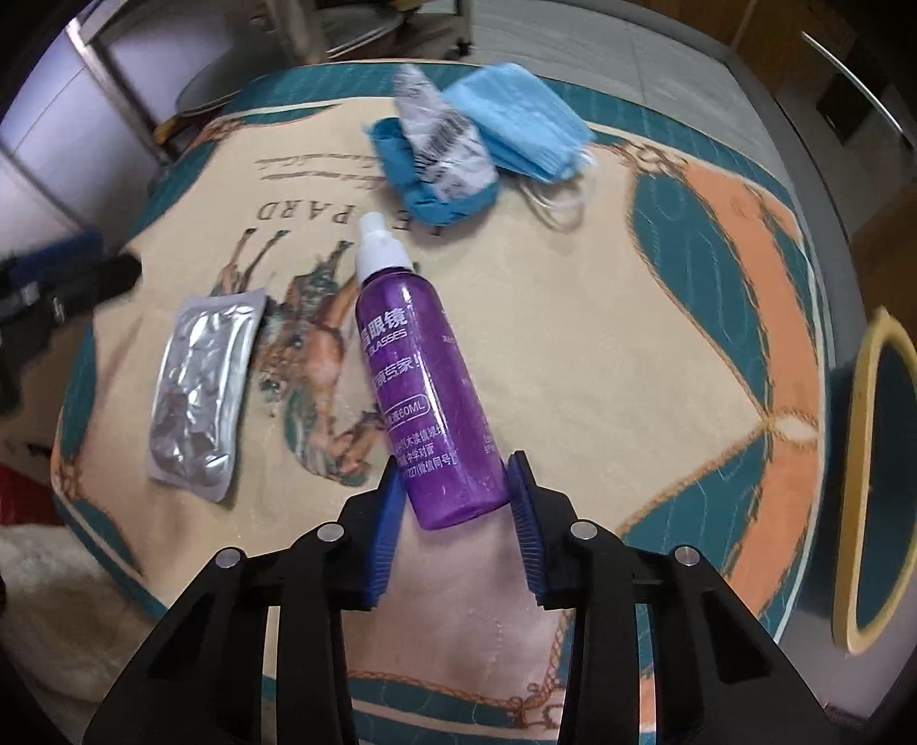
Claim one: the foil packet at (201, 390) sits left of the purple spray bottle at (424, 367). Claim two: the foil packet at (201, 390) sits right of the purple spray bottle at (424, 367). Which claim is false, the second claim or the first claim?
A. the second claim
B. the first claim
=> A.
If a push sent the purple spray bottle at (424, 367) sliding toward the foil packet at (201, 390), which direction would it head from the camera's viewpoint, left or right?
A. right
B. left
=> B.
